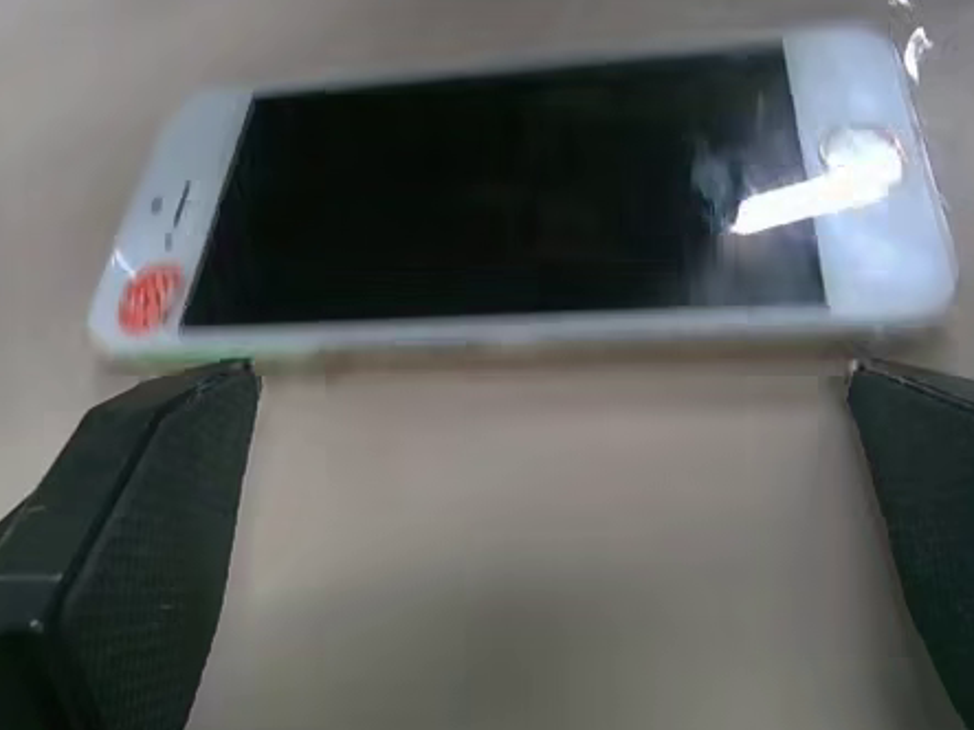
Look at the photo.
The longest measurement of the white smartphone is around 116 mm.
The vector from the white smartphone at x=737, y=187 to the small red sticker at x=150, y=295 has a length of 84 mm.
